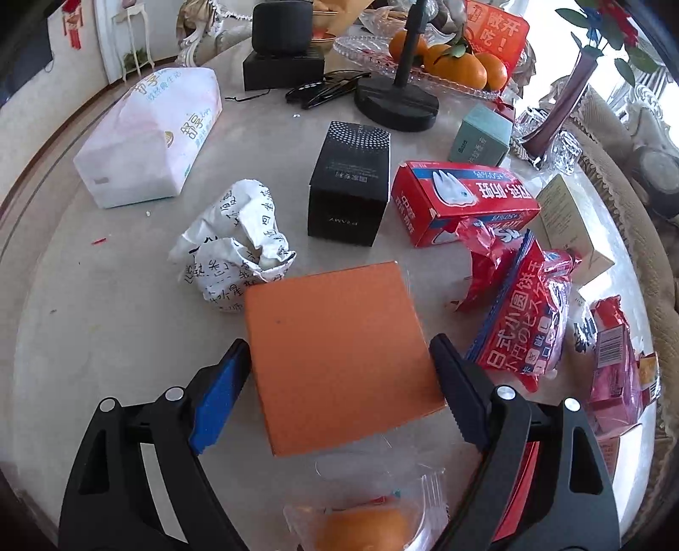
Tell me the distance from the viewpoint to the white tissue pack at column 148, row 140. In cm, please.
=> 11.8 cm
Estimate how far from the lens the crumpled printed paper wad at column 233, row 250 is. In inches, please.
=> 3.8 in
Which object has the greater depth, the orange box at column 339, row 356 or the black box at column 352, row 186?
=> the black box
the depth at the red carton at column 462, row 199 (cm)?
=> 13.7 cm
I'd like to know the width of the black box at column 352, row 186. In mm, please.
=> 39 mm
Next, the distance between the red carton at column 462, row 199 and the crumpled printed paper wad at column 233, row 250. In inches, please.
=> 5.0 in
